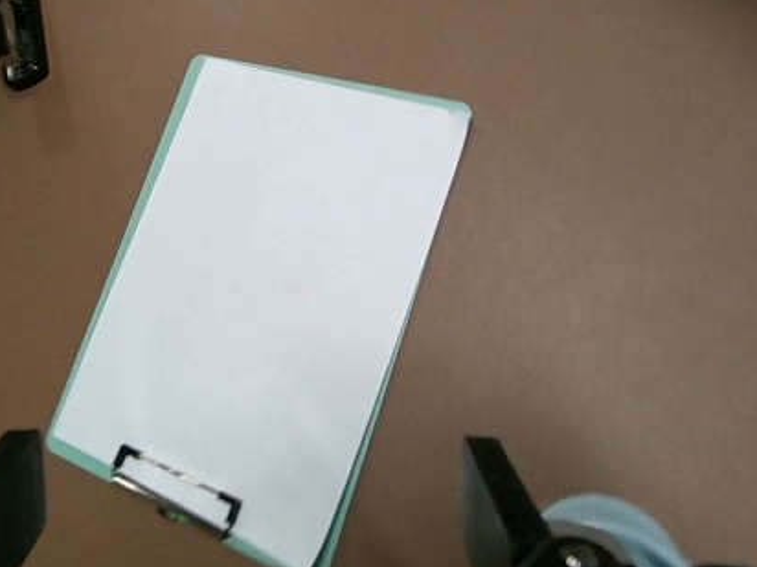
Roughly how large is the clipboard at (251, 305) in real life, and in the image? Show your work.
Physical span: about 30.5 cm
Edges: (182, 520), (325, 78)
Span in pixels = sqrt((325 - 182)^2 + (520 - 78)^2) = 465 px
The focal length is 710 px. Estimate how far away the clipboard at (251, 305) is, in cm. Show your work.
Distance from the camera = focal length * physical span / span in pixels = 710 * 30.5 / 465 = 46.6 cm
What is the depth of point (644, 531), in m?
0.35
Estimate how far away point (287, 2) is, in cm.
53.3
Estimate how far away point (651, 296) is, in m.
0.39
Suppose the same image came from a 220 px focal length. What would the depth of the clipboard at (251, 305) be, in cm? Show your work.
Distance from the camera = focal length * physical span / span in pixels = 220 * 30.5 / 465 = 14.4 cm
